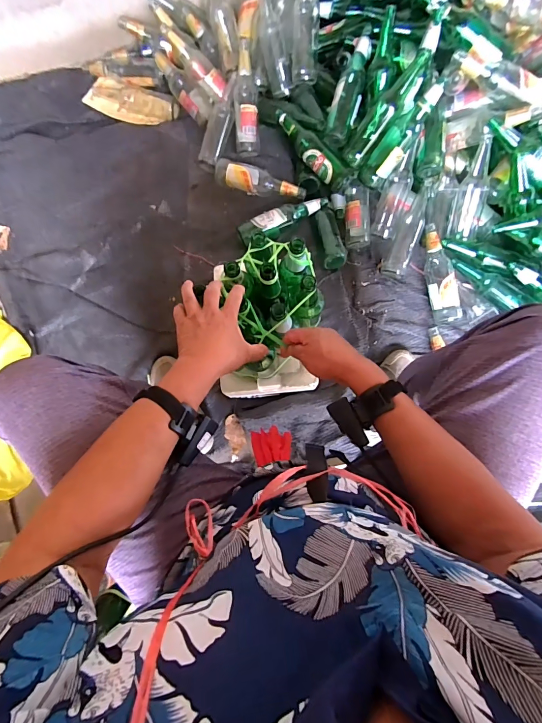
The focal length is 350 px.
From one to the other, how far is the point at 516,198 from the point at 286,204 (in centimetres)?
58.2

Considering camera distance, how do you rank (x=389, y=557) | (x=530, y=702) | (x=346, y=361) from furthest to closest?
(x=346, y=361) → (x=389, y=557) → (x=530, y=702)

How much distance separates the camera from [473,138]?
2.911 ft

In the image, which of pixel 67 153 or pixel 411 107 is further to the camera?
pixel 67 153

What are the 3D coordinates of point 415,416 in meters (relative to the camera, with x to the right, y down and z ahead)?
(0.176, 0.067, 0.424)

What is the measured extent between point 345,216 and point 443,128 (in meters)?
0.305

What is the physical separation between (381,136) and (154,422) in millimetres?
887

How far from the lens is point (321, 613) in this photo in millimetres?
240

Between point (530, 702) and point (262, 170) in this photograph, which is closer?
point (530, 702)

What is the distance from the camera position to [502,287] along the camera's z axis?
3.085 ft

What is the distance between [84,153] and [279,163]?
58.7 centimetres

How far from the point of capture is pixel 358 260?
3.310 ft

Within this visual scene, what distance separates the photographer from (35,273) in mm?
969

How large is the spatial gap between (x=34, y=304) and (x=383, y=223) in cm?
98.9

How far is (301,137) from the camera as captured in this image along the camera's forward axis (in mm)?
919

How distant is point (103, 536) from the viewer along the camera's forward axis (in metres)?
0.337

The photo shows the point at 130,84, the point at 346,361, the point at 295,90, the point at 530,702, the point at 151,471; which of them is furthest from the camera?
the point at 130,84

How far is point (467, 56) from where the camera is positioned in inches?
30.42

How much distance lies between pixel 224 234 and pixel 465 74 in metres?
0.674

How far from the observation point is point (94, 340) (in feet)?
3.087

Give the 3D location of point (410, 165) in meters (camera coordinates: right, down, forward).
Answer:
(0.359, -0.505, 0.897)

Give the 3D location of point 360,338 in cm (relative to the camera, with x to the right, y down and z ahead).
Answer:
(23.5, -6.2, 91.8)
